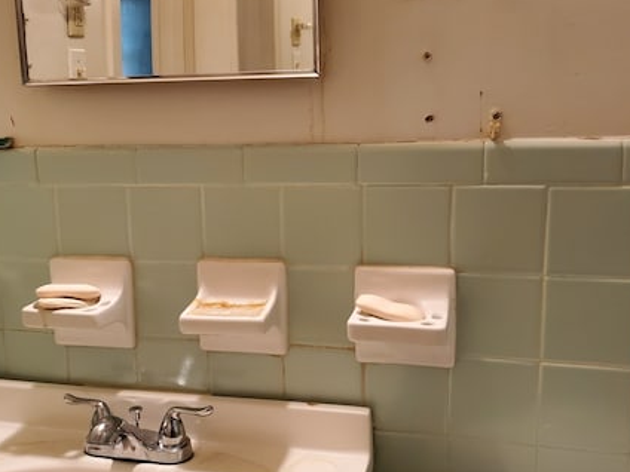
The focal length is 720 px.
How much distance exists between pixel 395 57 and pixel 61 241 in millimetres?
546

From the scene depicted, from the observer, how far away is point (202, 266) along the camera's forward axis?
987mm

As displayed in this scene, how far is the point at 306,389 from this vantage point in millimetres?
999

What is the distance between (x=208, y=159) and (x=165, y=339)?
0.27 metres

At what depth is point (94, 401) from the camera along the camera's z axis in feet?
3.23

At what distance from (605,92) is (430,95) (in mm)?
203

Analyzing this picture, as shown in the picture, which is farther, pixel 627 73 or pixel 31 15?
pixel 31 15

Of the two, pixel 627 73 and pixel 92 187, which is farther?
pixel 92 187

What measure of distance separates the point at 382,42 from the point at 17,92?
54 centimetres

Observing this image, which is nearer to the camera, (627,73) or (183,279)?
(627,73)

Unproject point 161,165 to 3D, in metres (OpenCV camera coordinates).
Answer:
(-0.21, -0.10, 0.99)

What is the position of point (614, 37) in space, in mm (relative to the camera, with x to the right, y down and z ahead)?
(346, -229, 850)

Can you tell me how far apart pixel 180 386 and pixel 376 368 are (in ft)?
0.96

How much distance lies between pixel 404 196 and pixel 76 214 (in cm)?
48

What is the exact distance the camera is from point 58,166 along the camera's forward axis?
1.03 m

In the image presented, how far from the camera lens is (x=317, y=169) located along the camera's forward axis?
3.11 ft

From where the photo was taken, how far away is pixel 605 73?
33.8 inches

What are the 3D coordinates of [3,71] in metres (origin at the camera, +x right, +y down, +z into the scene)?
(-0.46, -0.24, 1.04)

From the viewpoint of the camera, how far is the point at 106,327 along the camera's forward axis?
1032 millimetres

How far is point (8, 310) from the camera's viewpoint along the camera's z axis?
1.09m

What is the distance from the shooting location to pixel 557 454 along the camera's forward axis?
928mm
